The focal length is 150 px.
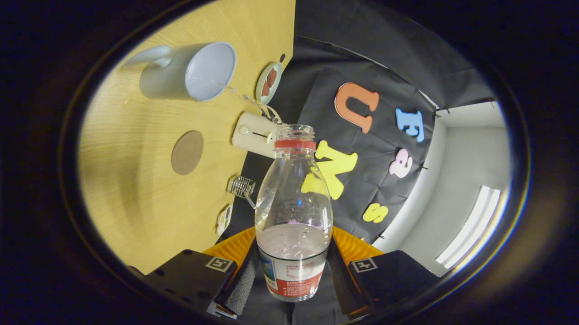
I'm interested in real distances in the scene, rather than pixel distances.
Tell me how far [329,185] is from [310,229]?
0.837 m

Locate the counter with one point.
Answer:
(135, 203)

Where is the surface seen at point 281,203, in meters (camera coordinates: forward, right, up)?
(0.096, -0.008, -0.028)

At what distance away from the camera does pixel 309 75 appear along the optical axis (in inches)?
27.22

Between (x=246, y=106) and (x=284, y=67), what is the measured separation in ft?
1.466

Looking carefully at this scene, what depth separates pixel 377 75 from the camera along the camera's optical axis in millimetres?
690

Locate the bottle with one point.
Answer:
[293,212]

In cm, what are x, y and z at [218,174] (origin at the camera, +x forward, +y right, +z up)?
(45.8, -25.4, -2.5)

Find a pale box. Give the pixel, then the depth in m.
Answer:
(254, 134), 0.424 m

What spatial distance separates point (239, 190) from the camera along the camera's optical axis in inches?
22.45

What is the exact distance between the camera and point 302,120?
0.770 meters

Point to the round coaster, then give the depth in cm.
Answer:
[187,152], 25.2 cm

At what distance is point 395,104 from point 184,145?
1.195 meters

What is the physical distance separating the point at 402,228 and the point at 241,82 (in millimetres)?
2008

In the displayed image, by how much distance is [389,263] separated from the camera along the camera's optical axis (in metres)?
0.057

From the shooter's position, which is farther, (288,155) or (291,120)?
(291,120)

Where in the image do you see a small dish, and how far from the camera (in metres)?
(268, 83), 0.494 metres

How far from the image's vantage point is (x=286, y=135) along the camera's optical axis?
103mm

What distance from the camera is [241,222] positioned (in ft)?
3.013

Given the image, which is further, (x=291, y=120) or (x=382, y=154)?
(x=382, y=154)

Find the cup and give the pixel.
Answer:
(190, 72)

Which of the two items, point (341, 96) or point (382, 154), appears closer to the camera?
point (341, 96)

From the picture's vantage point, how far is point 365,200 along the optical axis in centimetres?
97.0
